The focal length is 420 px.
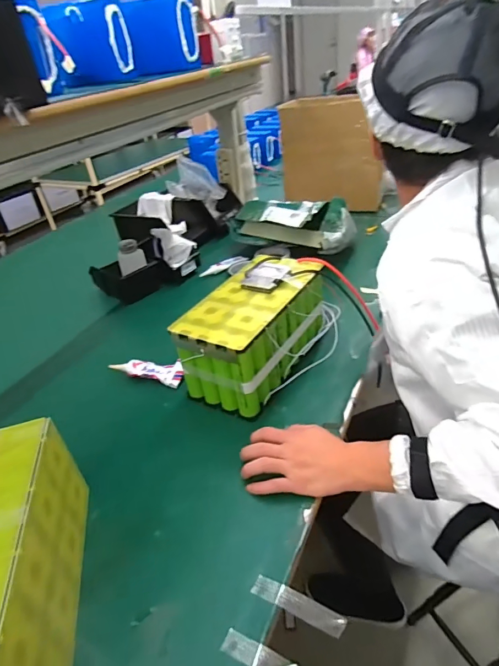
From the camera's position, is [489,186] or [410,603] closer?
[489,186]

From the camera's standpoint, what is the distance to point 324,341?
78.8 cm

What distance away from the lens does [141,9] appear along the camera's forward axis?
2.753 ft

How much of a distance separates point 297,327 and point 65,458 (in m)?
0.400

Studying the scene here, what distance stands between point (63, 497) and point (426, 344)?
0.463 metres

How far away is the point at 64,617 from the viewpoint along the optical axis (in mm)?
425

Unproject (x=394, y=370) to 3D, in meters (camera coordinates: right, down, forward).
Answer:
(0.224, 0.057, 0.649)

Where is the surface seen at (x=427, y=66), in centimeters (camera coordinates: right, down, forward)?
(21.0, -31.3, 49.4)

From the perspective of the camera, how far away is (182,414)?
69.8 cm

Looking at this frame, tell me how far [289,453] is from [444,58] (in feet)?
1.667

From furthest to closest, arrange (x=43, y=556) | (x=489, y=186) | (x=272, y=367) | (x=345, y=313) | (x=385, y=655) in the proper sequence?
(x=385, y=655) > (x=345, y=313) > (x=272, y=367) > (x=489, y=186) > (x=43, y=556)

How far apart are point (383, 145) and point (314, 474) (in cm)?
45.9

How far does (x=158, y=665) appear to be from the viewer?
15.92 inches

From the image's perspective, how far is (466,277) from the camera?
44.8 centimetres

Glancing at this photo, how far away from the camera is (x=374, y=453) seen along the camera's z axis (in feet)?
1.734

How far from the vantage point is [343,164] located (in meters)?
1.268

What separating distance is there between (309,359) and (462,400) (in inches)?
12.89

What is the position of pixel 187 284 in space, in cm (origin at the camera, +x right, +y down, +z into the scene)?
(-16.3, -12.8, 110.3)

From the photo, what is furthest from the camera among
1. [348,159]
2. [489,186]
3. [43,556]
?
[348,159]

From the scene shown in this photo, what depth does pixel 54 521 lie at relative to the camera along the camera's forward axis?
460mm

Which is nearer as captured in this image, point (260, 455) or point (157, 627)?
point (157, 627)

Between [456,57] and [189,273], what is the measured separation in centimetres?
74.4

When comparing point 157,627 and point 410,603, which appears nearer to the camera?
point 157,627
